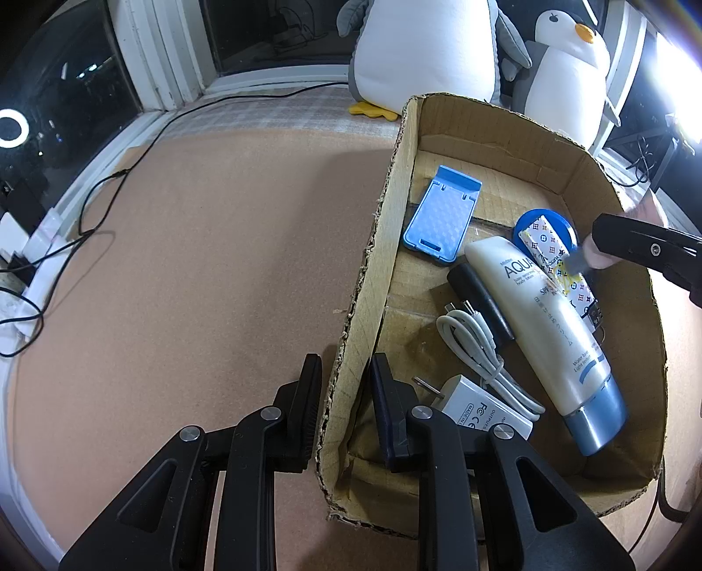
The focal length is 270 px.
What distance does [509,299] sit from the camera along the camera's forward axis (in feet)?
0.406

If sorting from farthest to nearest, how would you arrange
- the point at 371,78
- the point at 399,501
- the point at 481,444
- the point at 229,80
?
the point at 229,80, the point at 371,78, the point at 399,501, the point at 481,444

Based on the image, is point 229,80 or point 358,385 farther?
point 229,80

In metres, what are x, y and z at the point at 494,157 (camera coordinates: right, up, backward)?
(0.134, 0.121, -0.194)

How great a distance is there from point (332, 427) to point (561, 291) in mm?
142

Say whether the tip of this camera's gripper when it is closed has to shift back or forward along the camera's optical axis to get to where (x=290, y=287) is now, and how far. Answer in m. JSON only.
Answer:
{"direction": "forward", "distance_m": 0.029}

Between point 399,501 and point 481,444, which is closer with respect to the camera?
point 481,444

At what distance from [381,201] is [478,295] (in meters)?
0.073

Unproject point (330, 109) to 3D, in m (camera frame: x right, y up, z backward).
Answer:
(-0.018, 0.221, -0.274)

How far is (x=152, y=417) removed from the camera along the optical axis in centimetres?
12.2

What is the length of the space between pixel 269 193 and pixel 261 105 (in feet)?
0.700

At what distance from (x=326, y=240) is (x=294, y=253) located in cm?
2.3

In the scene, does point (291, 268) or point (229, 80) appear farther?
point (229, 80)

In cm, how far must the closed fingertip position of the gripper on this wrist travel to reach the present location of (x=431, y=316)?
5.3

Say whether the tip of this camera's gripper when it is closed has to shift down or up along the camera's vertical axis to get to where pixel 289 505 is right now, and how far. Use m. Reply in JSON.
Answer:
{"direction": "down", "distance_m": 0.072}

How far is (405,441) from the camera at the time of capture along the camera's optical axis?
2.74 inches

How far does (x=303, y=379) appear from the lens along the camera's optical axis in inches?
3.78

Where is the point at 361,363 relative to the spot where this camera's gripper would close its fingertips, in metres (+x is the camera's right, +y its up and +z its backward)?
(0.007, 0.007, 0.026)

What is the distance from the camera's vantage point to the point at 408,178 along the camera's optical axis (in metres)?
0.171

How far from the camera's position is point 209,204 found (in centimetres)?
19.9

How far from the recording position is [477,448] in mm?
64

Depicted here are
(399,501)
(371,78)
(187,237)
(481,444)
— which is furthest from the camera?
(371,78)

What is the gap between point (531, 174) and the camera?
18.9cm

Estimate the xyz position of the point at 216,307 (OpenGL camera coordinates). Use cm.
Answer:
(-8.0, -1.0, -15.5)

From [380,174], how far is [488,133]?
106 millimetres

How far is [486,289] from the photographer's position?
0.133 m

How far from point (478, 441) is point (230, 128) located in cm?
37.0
